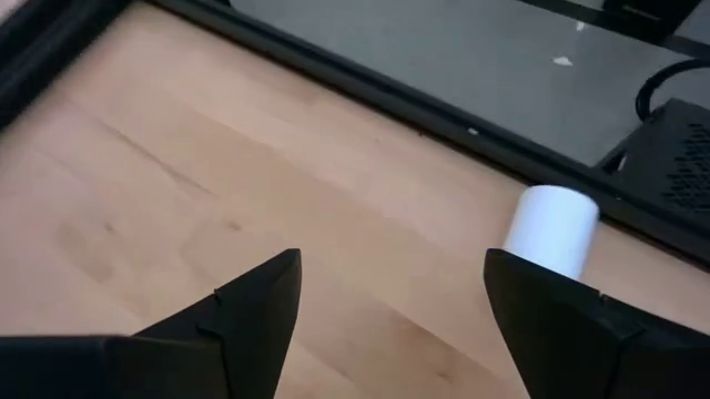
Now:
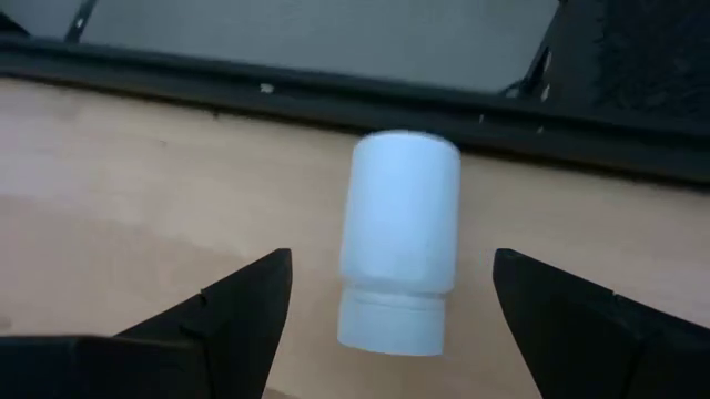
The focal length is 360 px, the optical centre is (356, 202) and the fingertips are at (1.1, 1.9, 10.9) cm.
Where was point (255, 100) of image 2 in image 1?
[461, 136]
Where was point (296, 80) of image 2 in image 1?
[493, 132]
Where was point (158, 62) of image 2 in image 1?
[397, 88]
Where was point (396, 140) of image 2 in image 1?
[563, 192]
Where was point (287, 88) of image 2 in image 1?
[486, 135]
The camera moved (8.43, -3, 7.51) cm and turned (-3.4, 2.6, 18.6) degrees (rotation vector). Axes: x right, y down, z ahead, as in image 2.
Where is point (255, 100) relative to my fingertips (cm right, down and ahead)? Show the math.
In image 1: (461, 136)
Lens distortion: small
Without the rotation = (461, 136) rotated by (3.4, -2.6, -18.6) degrees = (415, 87)
Disparity in x = 415 − 255 = 160 px
Pixels from centre = 415 − 356 = 59 px
Depth = (focal length × move right − pixels from centre × move ahead) / disparity = (360 × 8.43 − 59 × 7.51) / 160 = (3034.8 − 443.09) / 160 = 2591.71 / 160 = 16.2 cm
Right of the camera = (x − centre x) × depth / focal length = (255 − 356) × 16.2 / 360 = -4.5 cm
Down from the camera = (y − centre y) × depth / focal length = (100 − 202) × 16.2 / 360 = -4.6 cm
Offset = (right, down, depth) − fingertips = (-4.5, -4.6, 16.2) − (1.1, 1.9, 10.9) = (-5.6, -6.5, 5.3) cm
Between the fingers? no
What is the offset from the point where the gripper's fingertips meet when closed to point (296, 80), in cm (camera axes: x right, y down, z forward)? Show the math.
In image 1: (493, 132)
Lens distortion: small
Without the rotation = (493, 132) rotated by (3.4, -2.6, -18.6) degrees = (444, 73)
Disparity in x = 444 − 296 = 148 px
Pixels from centre = 444 − 356 = 88 px
Depth = (focal length × move right − pixels from centre × move ahead) / disparity = (360 × 8.43 − 88 × 7.51) / 148 = (3034.8 − 660.88) / 148 = 2373.92 / 148 = 16.0 cm
Right of the camera = (x − centre x) × depth / focal length = (296 − 356) × 16.0 / 360 = -2.7 cm
Down from the camera = (y − centre y) × depth / focal length = (80 − 202) × 16.0 / 360 = -5.4 cm
Offset = (right, down, depth) − fingertips = (-2.7, -5.4, 16.0) − (1.1, 1.9, 10.9) = (-3.8, -7.3, 5.1) cm
Between the fingers? no
